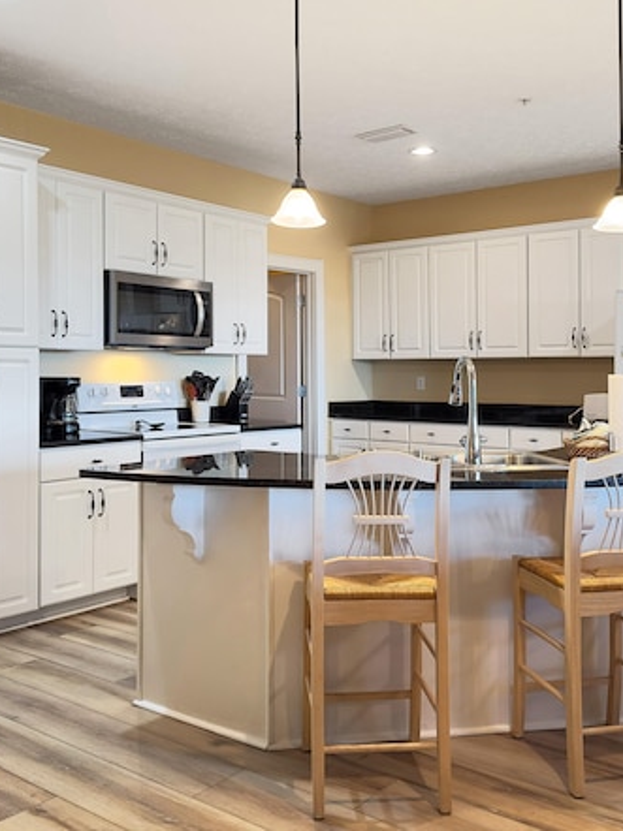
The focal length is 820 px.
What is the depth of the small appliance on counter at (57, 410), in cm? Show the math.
Edges: (60, 377), (60, 444)
True size ≈ 36.1 cm
Size in pixels = 444 - 377 = 67 px
Depth = focal length · true size / size in pixels = 820 · 36.1 / 67 = 441.8 cm
